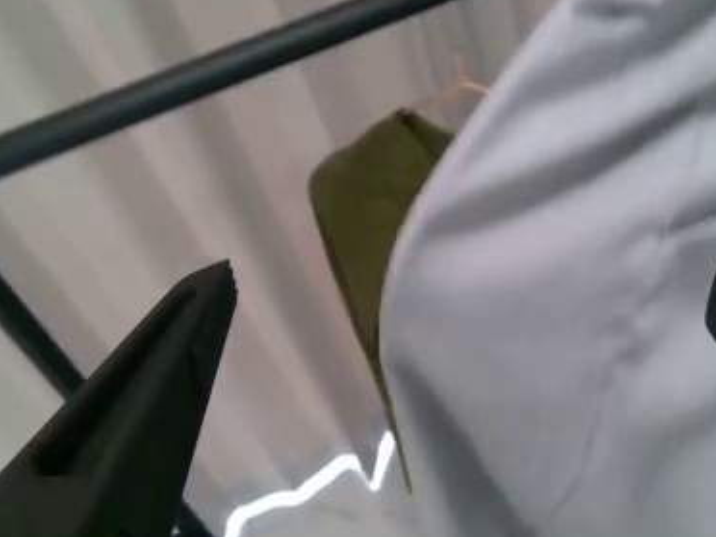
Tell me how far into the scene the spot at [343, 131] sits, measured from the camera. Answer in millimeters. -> Approximately 1154 millimeters.
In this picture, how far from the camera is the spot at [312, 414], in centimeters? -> About 143.4 centimeters from the camera.
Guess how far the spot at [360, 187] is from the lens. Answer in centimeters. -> The camera is 60.1 centimeters from the spot at [360, 187].
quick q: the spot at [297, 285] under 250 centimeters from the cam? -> Yes.
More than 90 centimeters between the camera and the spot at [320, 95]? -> Yes.
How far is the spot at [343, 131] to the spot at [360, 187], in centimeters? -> They're about 57.9 centimeters apart.
